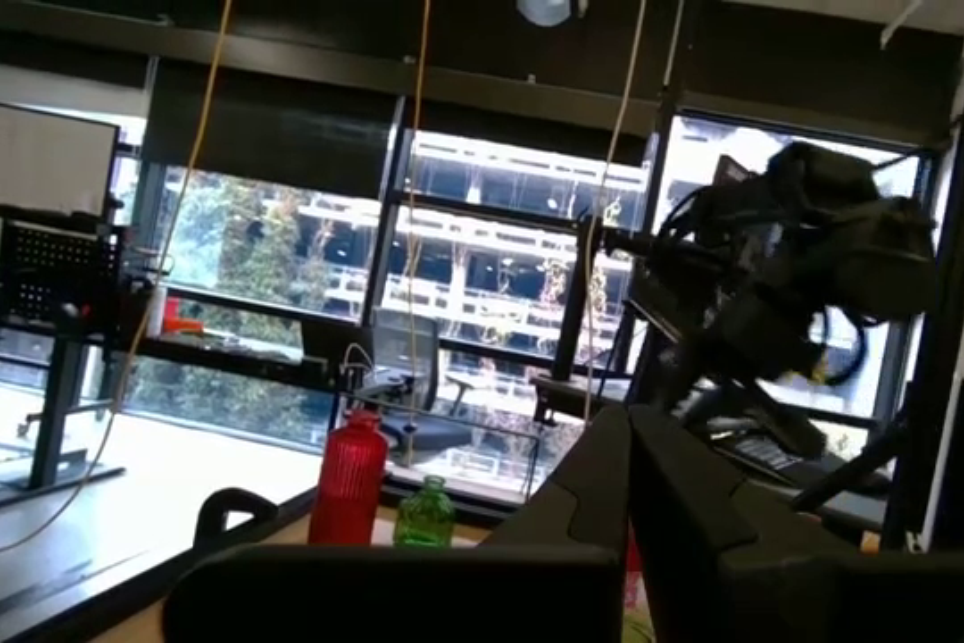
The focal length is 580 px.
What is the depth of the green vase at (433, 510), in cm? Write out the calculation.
Physical size ≈ 6.5 cm
Opposite edges: (398, 510), (454, 510)
Size in pixels = 454 − 398 = 56 px
Distance from the camera = focal length × physical size ÷ size in pixels = 580 × 6.5 ÷ 56 = 67.3 cm
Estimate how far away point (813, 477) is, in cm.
106.6
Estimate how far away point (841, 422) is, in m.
3.446
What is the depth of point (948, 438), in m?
1.493
